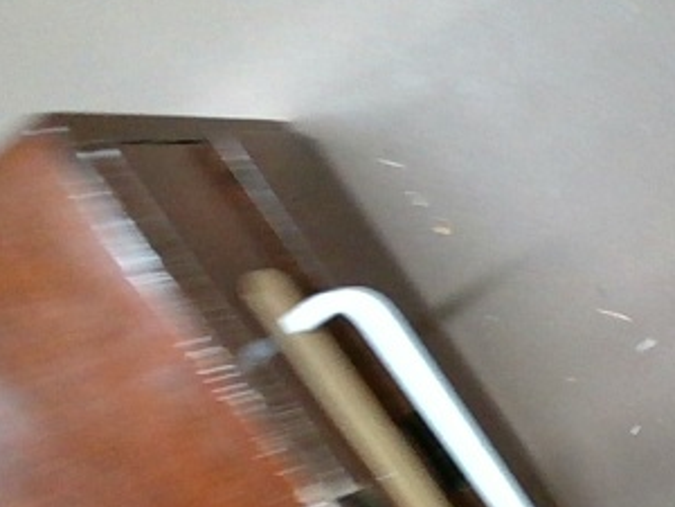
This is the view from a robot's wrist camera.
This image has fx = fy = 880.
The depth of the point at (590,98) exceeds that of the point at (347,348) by 9 centimeters.
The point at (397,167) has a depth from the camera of 47 centimeters.
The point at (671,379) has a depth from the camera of 44 centimeters.
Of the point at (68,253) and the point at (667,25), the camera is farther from the point at (667,25).
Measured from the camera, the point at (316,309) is 32 centimeters away.
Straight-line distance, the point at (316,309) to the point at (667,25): 23 centimeters.
